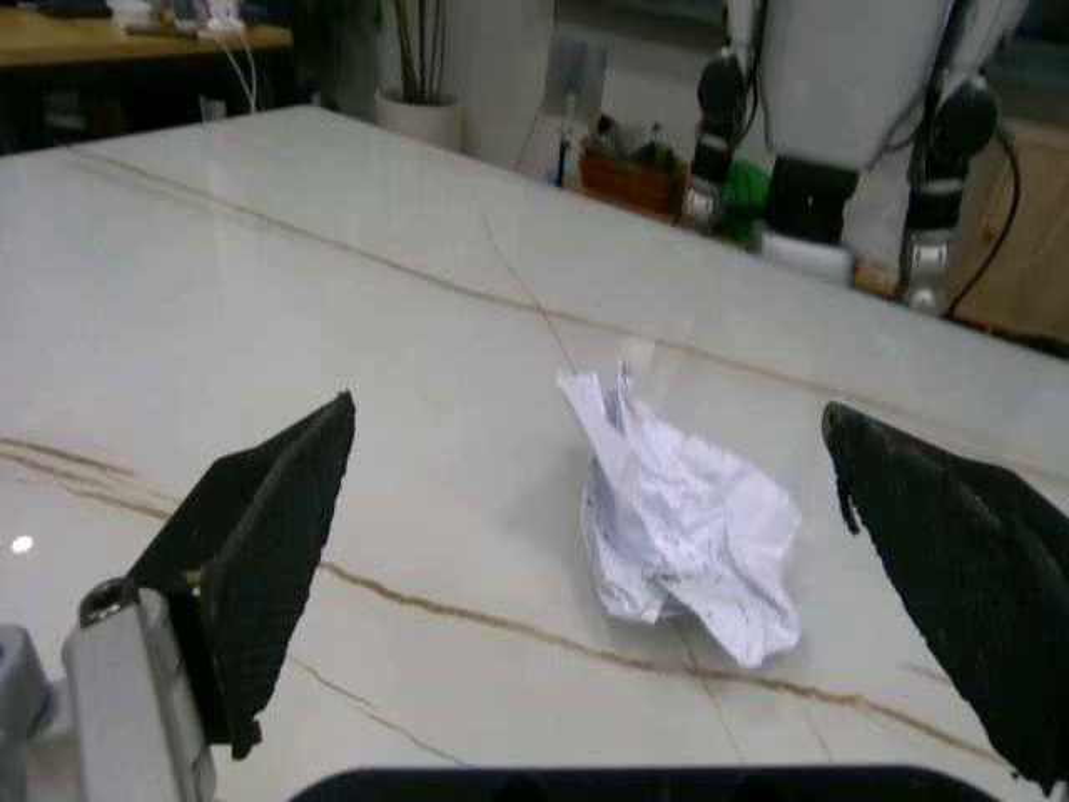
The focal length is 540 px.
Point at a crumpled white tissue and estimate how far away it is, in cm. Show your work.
Position in the image: (683, 520)
Edge pixels: (586, 533), (790, 497)
Apparent span = √((790 - 586)² + (533 - 497)²) = 207 px
Actual span ≈ 11.5 cm
Depth = focal length × actual span / apparent span = 540 × 11.5 / 207 = 30.0 cm
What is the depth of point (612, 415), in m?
0.31
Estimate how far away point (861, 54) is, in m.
0.61
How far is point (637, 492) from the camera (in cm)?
27.7
